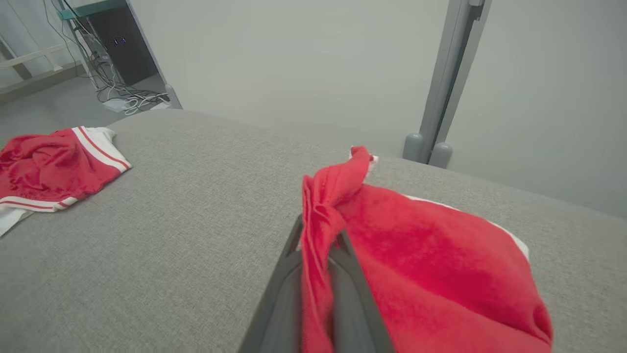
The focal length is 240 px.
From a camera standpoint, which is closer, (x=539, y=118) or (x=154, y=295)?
(x=154, y=295)

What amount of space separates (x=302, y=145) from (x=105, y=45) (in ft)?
6.438

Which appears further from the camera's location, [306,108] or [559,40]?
[306,108]

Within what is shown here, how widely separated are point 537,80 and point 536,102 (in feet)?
0.122

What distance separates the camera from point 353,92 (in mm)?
574

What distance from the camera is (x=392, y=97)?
0.535 meters

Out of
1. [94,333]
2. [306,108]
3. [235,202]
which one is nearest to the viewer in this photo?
[94,333]

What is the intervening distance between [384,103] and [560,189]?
387mm

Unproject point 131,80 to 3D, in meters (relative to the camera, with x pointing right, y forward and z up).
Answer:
(-1.309, 1.690, 0.835)

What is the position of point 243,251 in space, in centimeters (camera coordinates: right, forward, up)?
(-6.1, 20.8, -4.7)

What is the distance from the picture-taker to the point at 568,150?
1.337ft

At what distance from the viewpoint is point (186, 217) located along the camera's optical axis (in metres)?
0.242

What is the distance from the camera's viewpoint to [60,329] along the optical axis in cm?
17.4

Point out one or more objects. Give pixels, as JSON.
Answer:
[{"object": "garment", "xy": [430, 264]}]

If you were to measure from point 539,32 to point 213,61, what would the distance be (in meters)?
0.778

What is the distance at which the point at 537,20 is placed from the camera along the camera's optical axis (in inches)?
13.05

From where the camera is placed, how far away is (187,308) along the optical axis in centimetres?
17.7

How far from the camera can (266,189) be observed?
265mm
